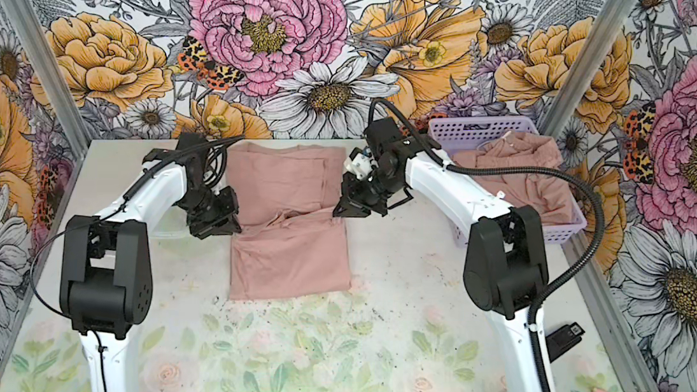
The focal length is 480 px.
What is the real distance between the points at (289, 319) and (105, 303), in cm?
44.6
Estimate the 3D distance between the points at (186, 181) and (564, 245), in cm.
82.7
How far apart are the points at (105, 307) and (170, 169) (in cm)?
22.6
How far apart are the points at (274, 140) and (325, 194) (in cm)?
24.5
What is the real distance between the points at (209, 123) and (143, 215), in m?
0.649
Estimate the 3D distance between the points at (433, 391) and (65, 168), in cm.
97.4
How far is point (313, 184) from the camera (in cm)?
113.8
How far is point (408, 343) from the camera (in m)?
0.914
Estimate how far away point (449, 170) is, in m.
0.715
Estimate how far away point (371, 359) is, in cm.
88.8
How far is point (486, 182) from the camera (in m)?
1.106
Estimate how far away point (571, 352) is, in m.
0.891
